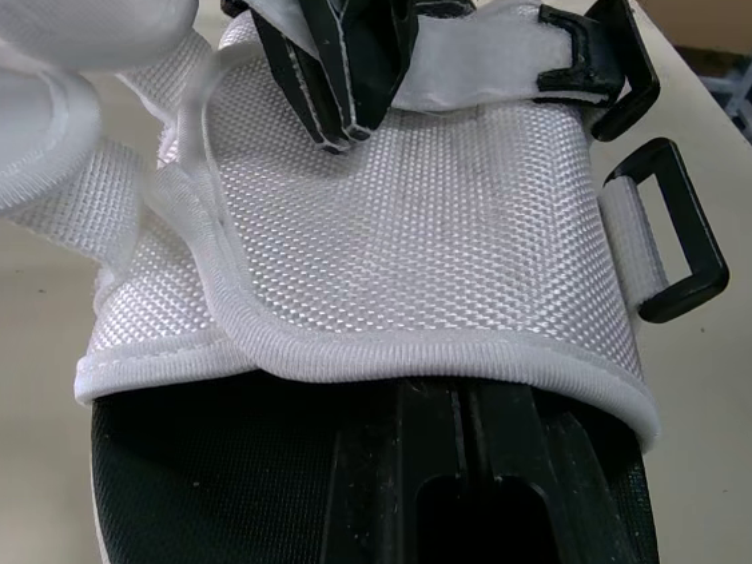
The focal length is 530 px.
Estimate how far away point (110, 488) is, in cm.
9.1
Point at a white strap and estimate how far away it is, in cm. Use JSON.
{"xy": [641, 275], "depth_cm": 10.7}
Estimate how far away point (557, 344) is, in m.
0.077
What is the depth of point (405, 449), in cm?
6.1
